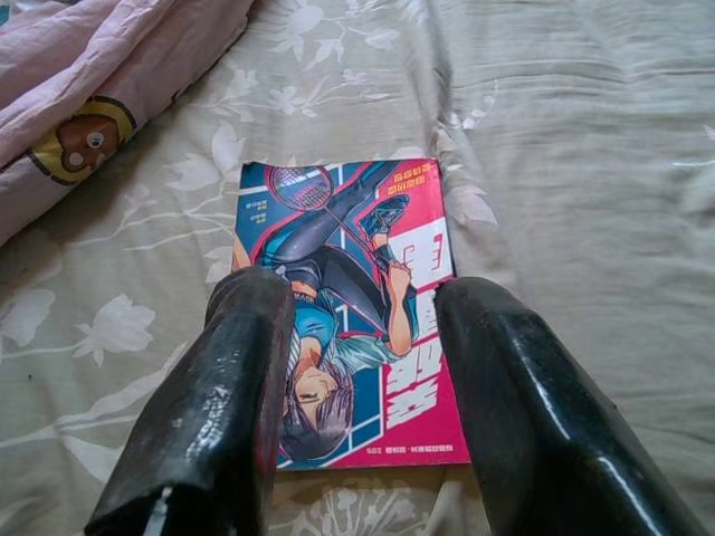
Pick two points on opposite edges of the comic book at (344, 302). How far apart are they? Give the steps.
Real size ≈ 17.9 cm
Endpoints: (333, 165), (359, 465)
Size in the image = √((359 - 333)² + (465 - 165)²) = 301 px
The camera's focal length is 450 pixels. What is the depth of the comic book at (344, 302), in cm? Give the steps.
Distance from the camera = focal length · real size / size in the image = 450 · 17.9 / 301 = 26.8 cm
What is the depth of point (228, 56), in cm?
34.6
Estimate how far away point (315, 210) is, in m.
0.279
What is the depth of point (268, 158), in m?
0.303
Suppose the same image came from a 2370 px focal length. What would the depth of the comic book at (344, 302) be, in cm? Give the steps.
Distance from the camera = focal length · real size / size in the image = 2370 · 17.9 / 301 = 140.9 cm
